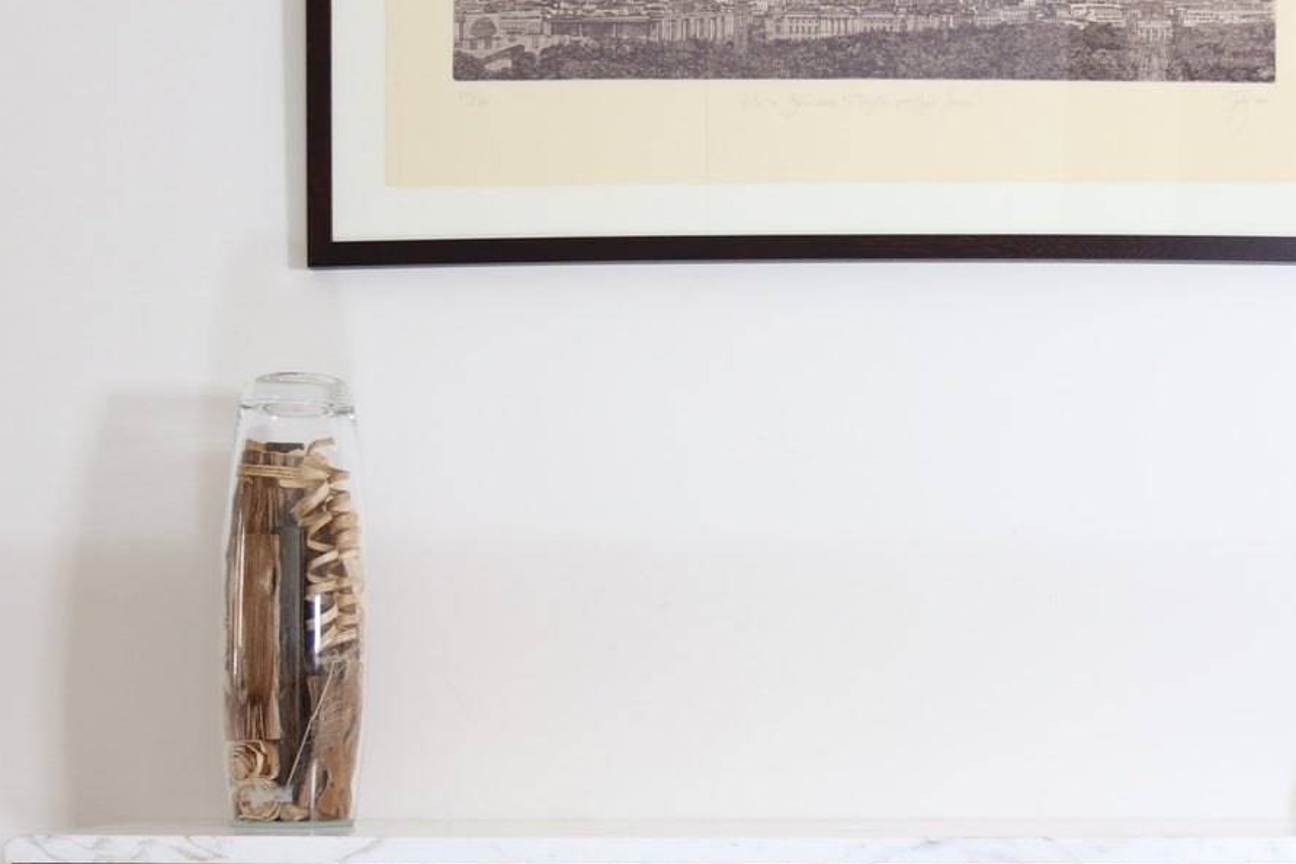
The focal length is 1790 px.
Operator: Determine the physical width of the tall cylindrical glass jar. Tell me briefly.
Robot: The width of the tall cylindrical glass jar is 0.10 m.
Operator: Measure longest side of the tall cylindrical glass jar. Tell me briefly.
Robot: The object referred to as the tall cylindrical glass jar is roughly 0.33 m long.
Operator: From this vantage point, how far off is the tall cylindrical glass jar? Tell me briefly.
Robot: The distance from the camera to the tall cylindrical glass jar is 1.31 m.
